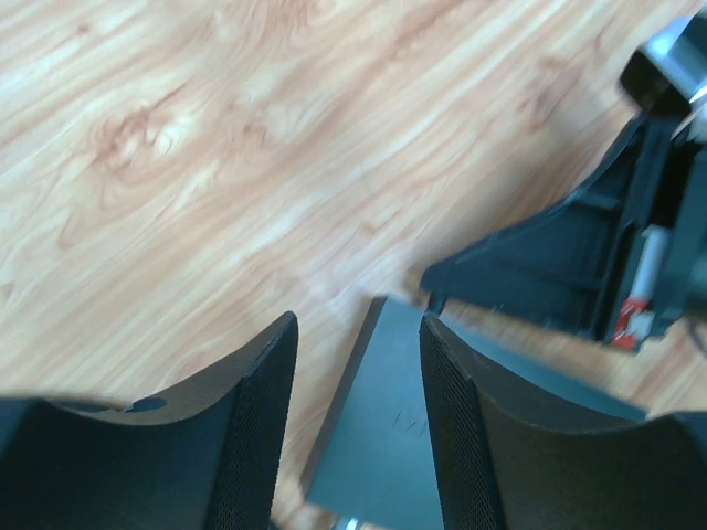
Query: How far does the camera sit from the switch at <403, 443> (centimeters)? Round it. Leave out the unit.
Result: 20
Query: Let me know the depth of pixel <484, 169>. Measure in centimeters. Round it. Leave out the unit.
Result: 25
Query: How far back from the lens is pixel <224, 105> (centimeters)? Round it. Leave out the unit.
Result: 22
Query: How far away from the viewer does pixel <151, 177> sit (centimeters)? Round it. Leave out the unit.
Result: 21
Query: Let me check the distance from the switch at <403, 443> to pixel <224, 274>. Measure in centimeters. Round it. Leave out the unit.
Result: 12
Query: Distance of pixel <524, 114> from the lens (centimeters)? Round it. Leave out the unit.
Result: 26
Query: Which one is closer up, pixel <224, 274> or pixel <593, 122>?
Result: pixel <224, 274>
